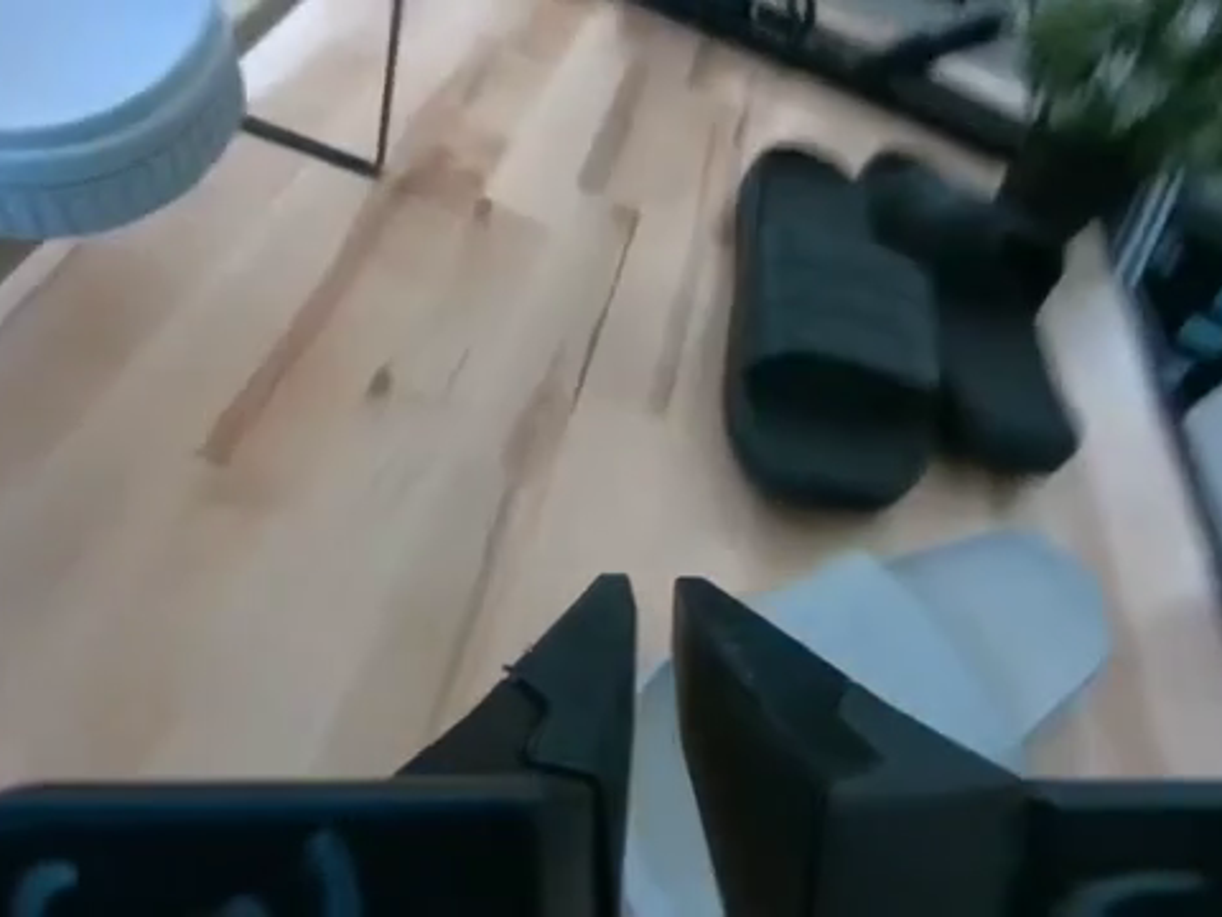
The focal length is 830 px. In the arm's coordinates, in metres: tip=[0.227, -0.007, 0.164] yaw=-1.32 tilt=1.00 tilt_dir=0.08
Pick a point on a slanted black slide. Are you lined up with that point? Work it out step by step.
Slanted black slide: at (836, 332)
Spot straight below the gripper: (462, 862)
Gap right in the image ≈ 0.158 m
Gap up in the image ≈ 0.238 m
Image right, in the arm's axes = (cos(yaw), sin(yaw)) = (cos(-1.32), sin(-1.32)) = (0.248, -0.969)
Image up, in the arm's axes = (-sin(yaw), cos(yaw)) = (0.969, 0.248)
Move = gap right × image right + gap up × image up = 0.158 × (0.248, -0.969) + 0.238 × (0.969, 0.248) = (0.270, -0.094) m
New position = tip + move = (0.227, -0.007) + (0.270, -0.094) = (0.497, -0.101) m
Distance to move = √(0.270² + (-0.094)²) = 0.286 m
Lined up (within 0.02 m)? 0.286 ≥ 0.02, so no
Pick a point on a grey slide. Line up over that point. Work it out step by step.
Grey slide: at (961, 625)
Spot straight below the gripper: (462, 862)
Gap right in the image ≈ 0.204 m
Gap up in the image ≈ 0.102 m
Image right, in the arm's axes = (cos(yaw), sin(yaw)) = (cos(-1.32), sin(-1.32)) = (0.248, -0.969)
Image up, in the arm's axes = (-sin(yaw), cos(yaw)) = (0.969, 0.248)
Move = gap right × image right + gap up × image up = 0.204 × (0.248, -0.969) + 0.102 × (0.969, 0.248) = (0.149, -0.172) m
New position = tip + move = (0.227, -0.007) + (0.149, -0.172) = (0.376, -0.179) m
Distance to move = √(0.149² + (-0.172)²) = 0.228 m
Lined up before the move (within 0.02 m)? 0.228 ≥ 0.02, so no
